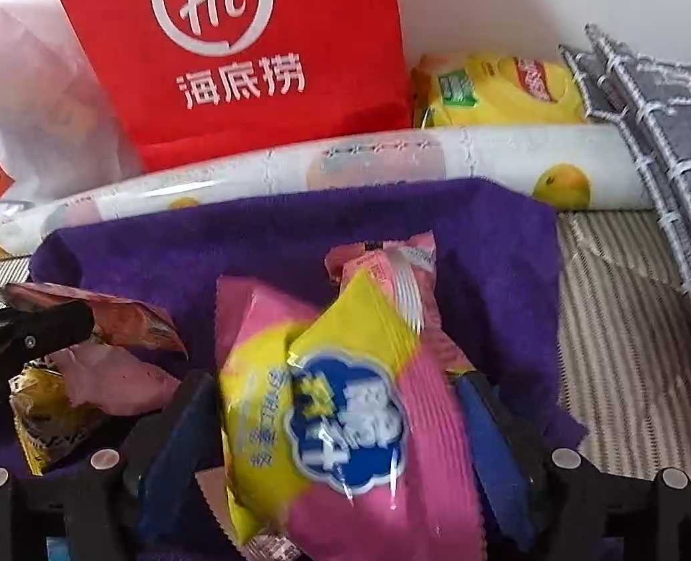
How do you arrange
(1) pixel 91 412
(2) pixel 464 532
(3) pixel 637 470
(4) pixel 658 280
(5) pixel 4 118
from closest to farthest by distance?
(2) pixel 464 532, (3) pixel 637 470, (1) pixel 91 412, (4) pixel 658 280, (5) pixel 4 118

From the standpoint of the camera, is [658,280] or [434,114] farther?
[434,114]

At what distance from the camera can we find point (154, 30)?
217 mm

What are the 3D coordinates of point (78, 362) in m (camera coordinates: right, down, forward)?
(-0.125, 0.040, 0.161)

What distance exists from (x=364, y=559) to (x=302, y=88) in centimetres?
25.6

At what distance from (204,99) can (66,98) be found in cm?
14.5

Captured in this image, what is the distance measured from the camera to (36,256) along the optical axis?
256 millimetres

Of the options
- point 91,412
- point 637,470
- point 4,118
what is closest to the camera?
point 637,470

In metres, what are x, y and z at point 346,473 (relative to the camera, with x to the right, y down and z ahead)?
(0.000, 0.049, 0.096)

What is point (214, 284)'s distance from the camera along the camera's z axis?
0.819ft

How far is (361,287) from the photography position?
0.12 metres

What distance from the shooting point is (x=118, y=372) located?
0.17 meters

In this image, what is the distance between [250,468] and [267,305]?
4.7 cm

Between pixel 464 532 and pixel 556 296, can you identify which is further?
pixel 556 296

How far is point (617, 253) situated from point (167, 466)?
26.5cm

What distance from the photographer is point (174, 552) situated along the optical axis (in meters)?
0.13

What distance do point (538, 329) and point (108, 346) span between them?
20.3 centimetres

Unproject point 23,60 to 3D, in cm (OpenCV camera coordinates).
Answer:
(-27.3, -18.6, 22.8)

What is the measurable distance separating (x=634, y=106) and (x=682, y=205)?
6.8cm

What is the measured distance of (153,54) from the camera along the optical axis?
232mm

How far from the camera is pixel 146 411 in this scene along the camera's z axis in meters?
0.19

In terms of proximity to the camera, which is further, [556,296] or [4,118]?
[4,118]

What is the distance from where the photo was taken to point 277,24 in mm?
213
